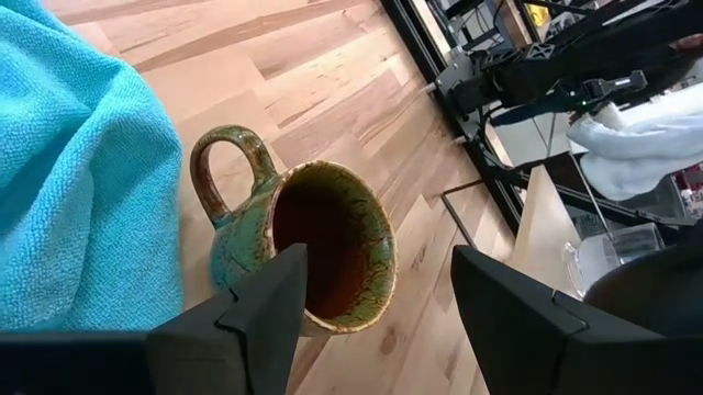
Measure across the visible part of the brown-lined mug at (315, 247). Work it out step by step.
Physical span ≈ 14.1 cm
Endpoints: (202, 203), (396, 279)
Apparent span = √((396 - 202)² + (279 - 203)²) = 208 px
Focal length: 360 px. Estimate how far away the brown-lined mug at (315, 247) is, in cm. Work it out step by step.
Depth = focal length · physical span / apparent span = 360 · 14.1 / 208 = 24.4 cm
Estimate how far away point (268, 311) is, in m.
0.072
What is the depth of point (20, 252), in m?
0.165
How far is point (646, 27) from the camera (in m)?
0.433
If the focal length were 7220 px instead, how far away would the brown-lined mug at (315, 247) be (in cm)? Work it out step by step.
Depth = focal length · physical span / apparent span = 7220 · 14.1 / 208 = 489.4 cm
